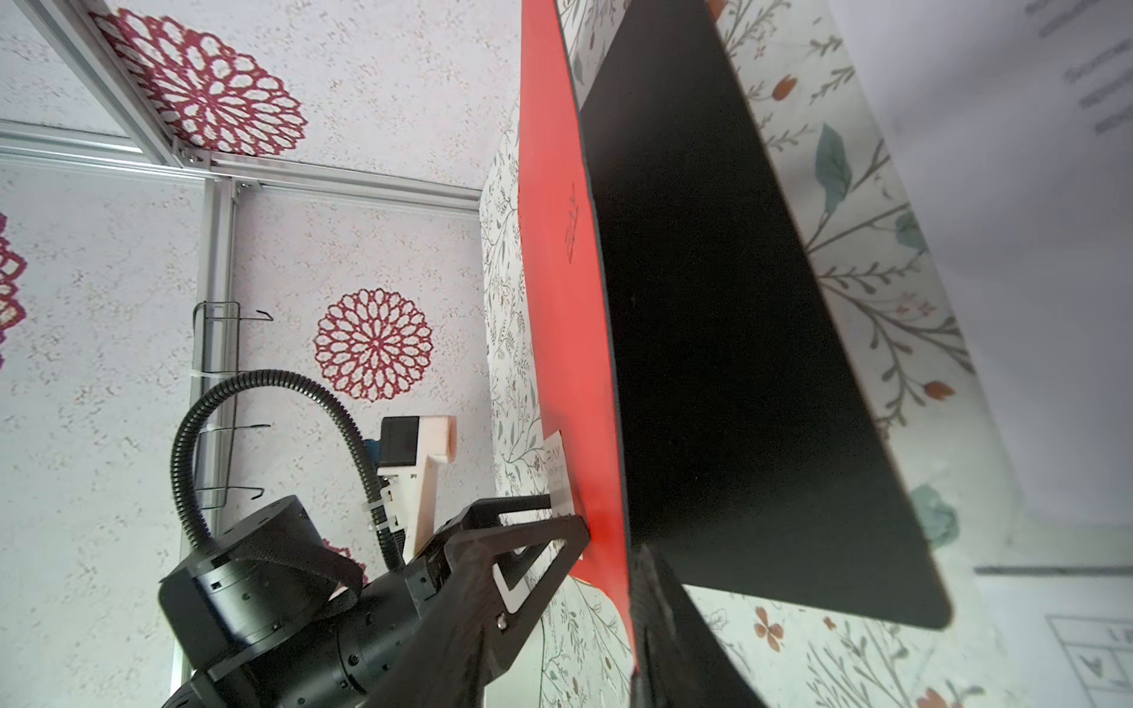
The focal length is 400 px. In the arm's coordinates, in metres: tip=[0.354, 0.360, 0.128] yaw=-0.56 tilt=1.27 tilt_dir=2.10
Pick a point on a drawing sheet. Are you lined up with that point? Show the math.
Drawing sheet: pixel (997, 87)
Where the gripper would land, going straight down: (853, 507)
Gap right in the image: about 0.034 m
Gap up in the image: about 0.109 m
Image right, in the arm's axes = (cos(yaw), sin(yaw)) = (cos(-0.56), sin(-0.56)) = (0.847, -0.531)
Image up, in the arm's axes = (-sin(yaw), cos(yaw)) = (0.531, 0.847)
Move = gap right * image right + gap up * image up = 0.034 * (0.847, -0.531) + 0.109 * (0.531, 0.847) = (0.087, 0.074) m
Goal = tip + move = (0.354, 0.360) + (0.087, 0.074) = (0.441, 0.434) m
Length of the move = sqrt(0.087^2 + 0.074^2) = 0.114 m
Lined up (within 0.02 m)? 0.114 >= 0.02, so no
